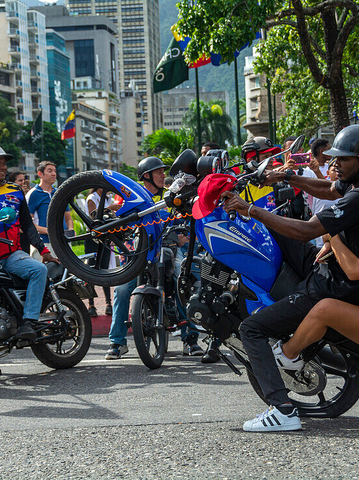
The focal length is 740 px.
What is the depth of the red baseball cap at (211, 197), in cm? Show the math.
Endpoints: (231, 175), (193, 218)
Real size: about 31.9 cm
Apparent size = sqrt((231 - 193)^2 + (218 - 175)^2) = 57 px
Depth = focal length * real size / apparent size = 740 * 31.9 / 57 = 414.1 cm
